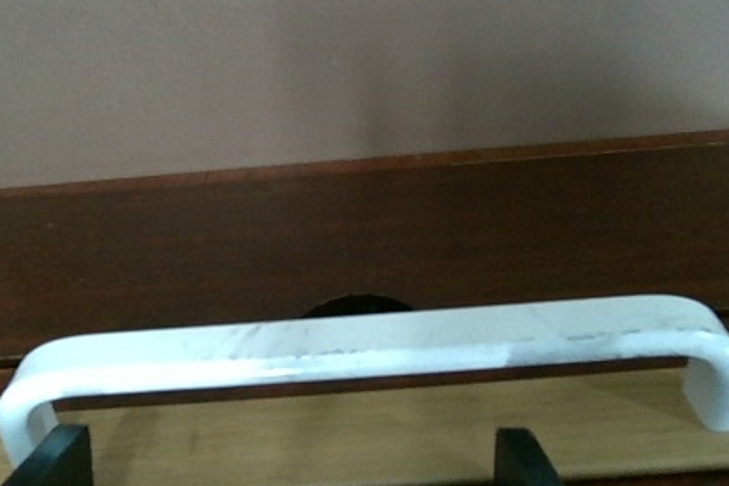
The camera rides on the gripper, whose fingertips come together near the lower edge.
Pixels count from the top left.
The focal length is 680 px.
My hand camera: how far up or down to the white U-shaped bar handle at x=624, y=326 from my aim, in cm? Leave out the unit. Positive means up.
3.9
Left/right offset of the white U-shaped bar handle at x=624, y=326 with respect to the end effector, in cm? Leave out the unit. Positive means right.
7.1
